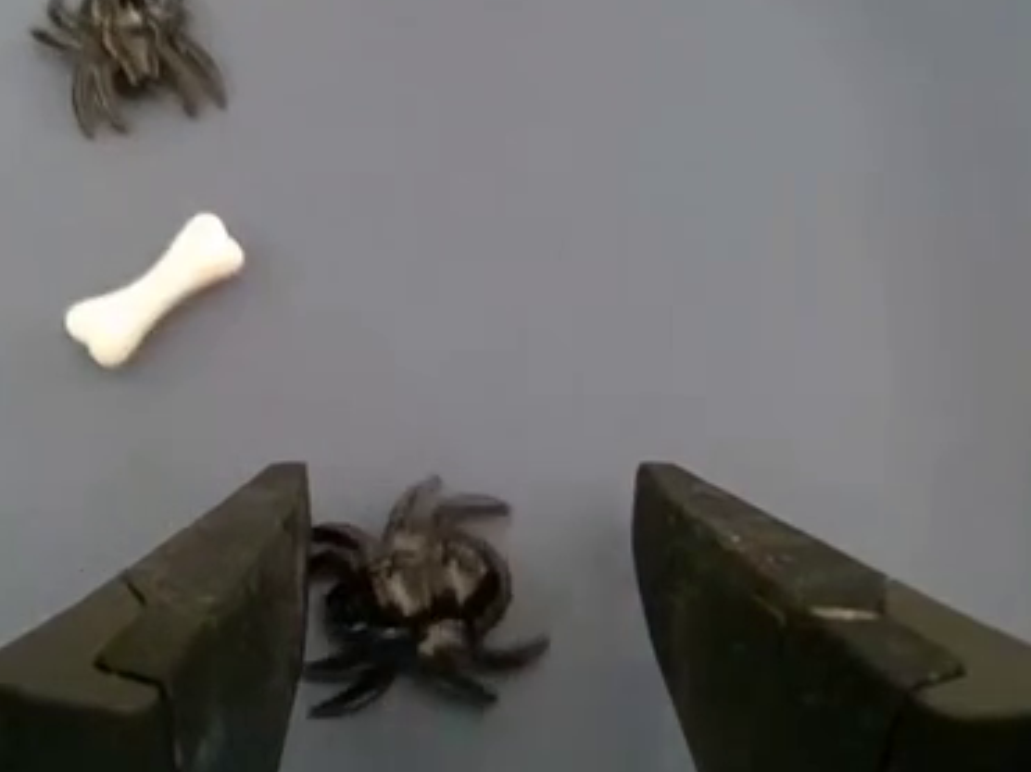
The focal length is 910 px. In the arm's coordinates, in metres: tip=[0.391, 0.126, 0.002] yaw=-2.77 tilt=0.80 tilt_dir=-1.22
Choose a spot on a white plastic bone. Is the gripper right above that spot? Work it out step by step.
White plastic bone: pixel (154, 292)
Going straight down, the gripper lands at: (474, 524)
Error right in the picture ≈ -0.043 m
Error up in the picture ≈ 0.030 m
Picture right, in the arm's axes = (cos(yaw), sin(yaw)) = (cos(-2.77), sin(-2.77)) = (-0.932, -0.363)
Picture up, in the arm's axes = (-sin(yaw), cos(yaw)) = (0.363, -0.932)
Move = error right × picture right + error up × picture up = -0.043 × (-0.932, -0.363) + 0.030 × (0.363, -0.932) = (0.051, -0.012) m
New position = tip + move = (0.391, 0.126) + (0.051, -0.012) = (0.442, 0.114) m
Distance to move = √(0.051² + (-0.012)²) = 0.052 m
Lined up (within 0.02 m)? 0.052 ≥ 0.02, so no
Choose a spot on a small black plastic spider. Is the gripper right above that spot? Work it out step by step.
Small black plastic spider: pixel (418, 598)
Going straight down, the gripper lands at: (474, 524)
Error right in the picture ≈ -0.008 m
Error up in the picture ≈ -0.010 m
Picture right, in the arm's axes = (cos(yaw), sin(yaw)) = (cos(-2.77), sin(-2.77)) = (-0.932, -0.363)
Picture up, in the arm's axes = (-sin(yaw), cos(yaw)) = (0.363, -0.932)
Move = error right × picture right + error up × picture up = -0.008 × (-0.932, -0.363) + (-0.010) × (0.363, -0.932) = (0.004, 0.012) m
New position = tip + move = (0.391, 0.126) + (0.004, 0.012) = (0.395, 0.138) m
Distance to move = √(0.004² + 0.012²) = 0.013 m
Lined up (within 0.02 m)? 0.013 < 0.02, so yes
